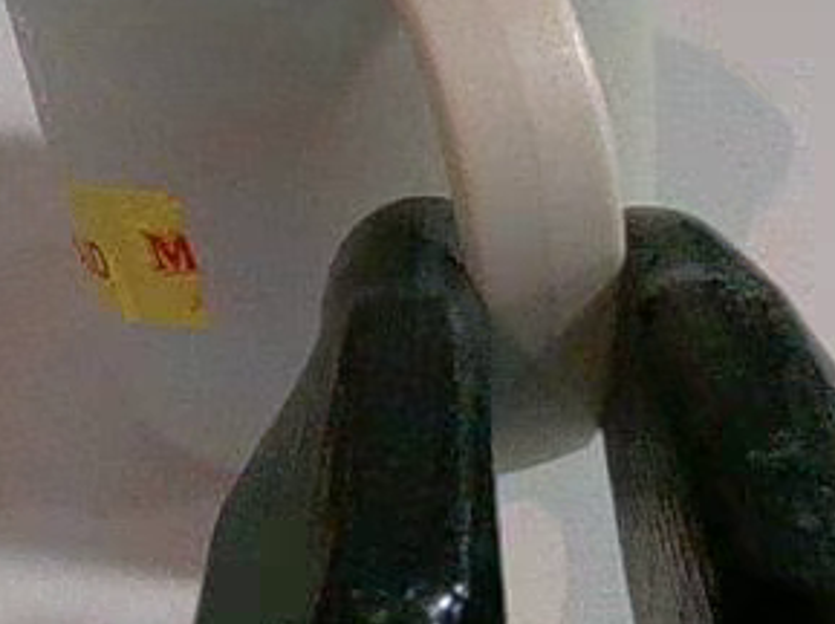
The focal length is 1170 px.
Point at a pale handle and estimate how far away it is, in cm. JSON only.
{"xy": [507, 122], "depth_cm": 8.1}
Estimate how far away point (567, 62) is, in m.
0.08
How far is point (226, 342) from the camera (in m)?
0.13
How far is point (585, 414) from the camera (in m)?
0.09
